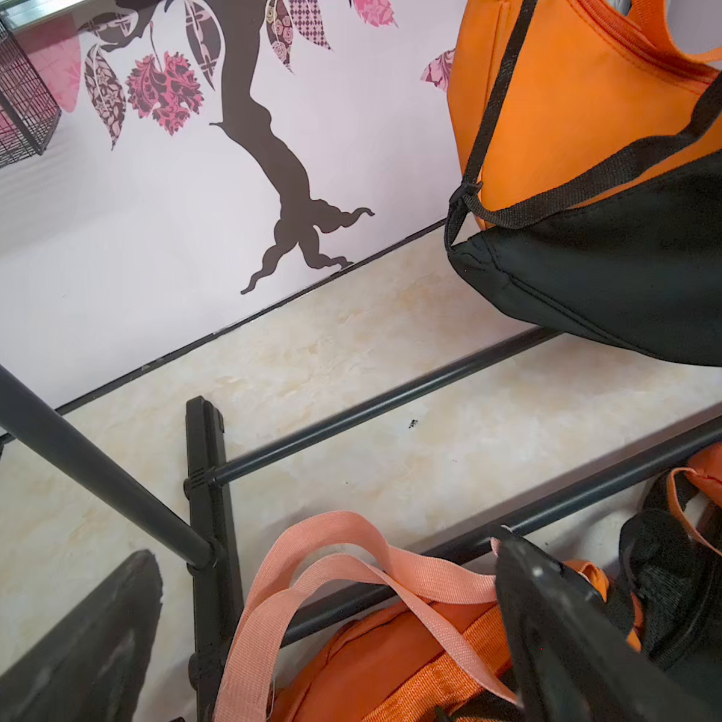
If someone looked at this image through the back of the sheet, on which side of the black strap at (652, 148) would they see the pink strap at (416, 575), left or right?
Right
If the pink strap at (416, 575) and the black strap at (652, 148) exchange spots in this image, where does the pink strap at (416, 575) sit relative to the black strap at (652, 148), right or left?
Right
To drag a selection box from the center of the pink strap at (416, 575) to the center of the black strap at (652, 148) in top-origin pixel coordinates, would the y displacement be negative or positive?
Negative
